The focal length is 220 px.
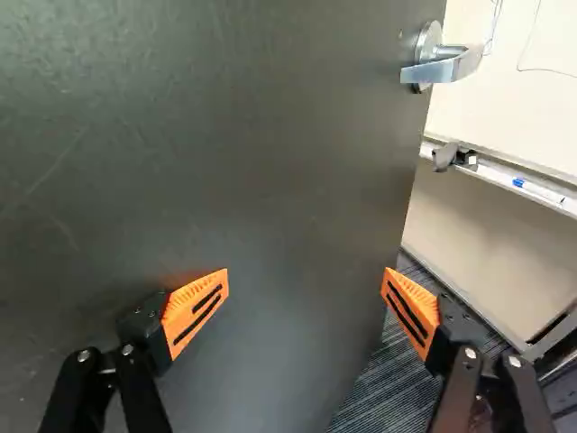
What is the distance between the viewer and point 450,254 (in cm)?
101.6

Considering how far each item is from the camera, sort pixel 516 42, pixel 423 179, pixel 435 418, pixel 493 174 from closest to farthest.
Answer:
pixel 435 418 → pixel 516 42 → pixel 493 174 → pixel 423 179

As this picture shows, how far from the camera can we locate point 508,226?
0.750 meters

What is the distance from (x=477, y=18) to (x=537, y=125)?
1.106ft

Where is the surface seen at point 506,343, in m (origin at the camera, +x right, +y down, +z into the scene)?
(0.837, 0.470, 0.822)

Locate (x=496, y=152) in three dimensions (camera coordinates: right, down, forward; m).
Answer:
(0.593, -0.215, 0.621)

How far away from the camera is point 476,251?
89.0 centimetres

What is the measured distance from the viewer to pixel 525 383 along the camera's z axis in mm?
85

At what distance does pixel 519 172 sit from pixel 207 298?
83.9 centimetres

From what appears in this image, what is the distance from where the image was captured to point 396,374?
81.9 centimetres

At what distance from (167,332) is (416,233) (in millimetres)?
1301

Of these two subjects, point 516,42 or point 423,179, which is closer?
point 516,42

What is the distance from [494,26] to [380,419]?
123.0cm

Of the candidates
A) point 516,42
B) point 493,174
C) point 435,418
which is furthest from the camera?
point 493,174

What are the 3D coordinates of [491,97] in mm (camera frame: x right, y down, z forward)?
(554, -362, 591)

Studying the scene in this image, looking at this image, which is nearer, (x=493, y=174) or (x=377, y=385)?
(x=493, y=174)

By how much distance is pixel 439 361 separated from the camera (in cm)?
10.9

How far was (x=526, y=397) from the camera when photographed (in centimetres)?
8.0

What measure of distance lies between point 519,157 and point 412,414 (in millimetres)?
882

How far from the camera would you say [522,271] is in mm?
748

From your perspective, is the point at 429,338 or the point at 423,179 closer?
the point at 429,338

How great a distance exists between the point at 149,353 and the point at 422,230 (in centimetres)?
128.3

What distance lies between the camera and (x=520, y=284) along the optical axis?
76.3 cm
